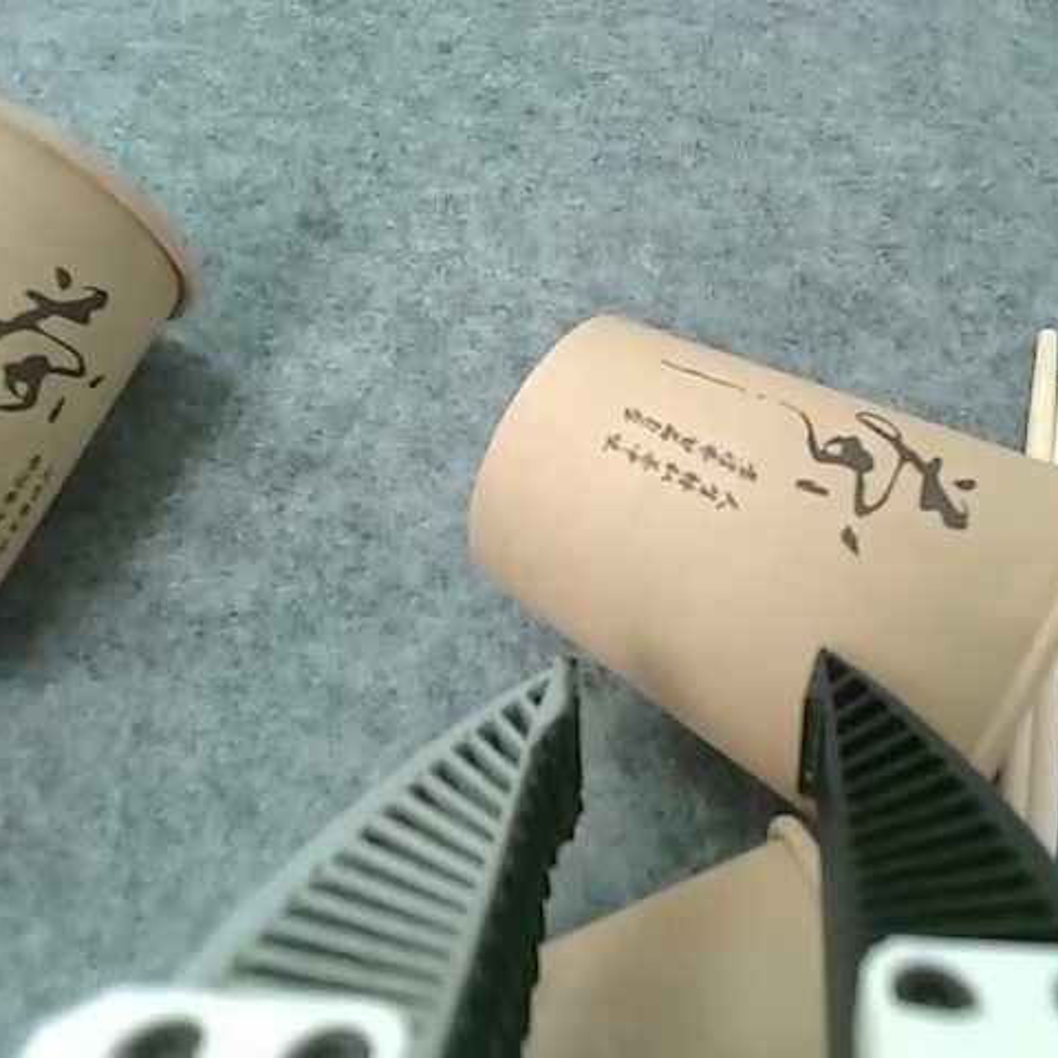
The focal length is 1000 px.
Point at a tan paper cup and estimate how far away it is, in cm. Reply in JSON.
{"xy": [713, 516], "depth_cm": 14.2}
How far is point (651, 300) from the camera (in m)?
0.233
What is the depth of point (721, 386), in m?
0.152
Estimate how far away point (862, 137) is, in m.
0.256
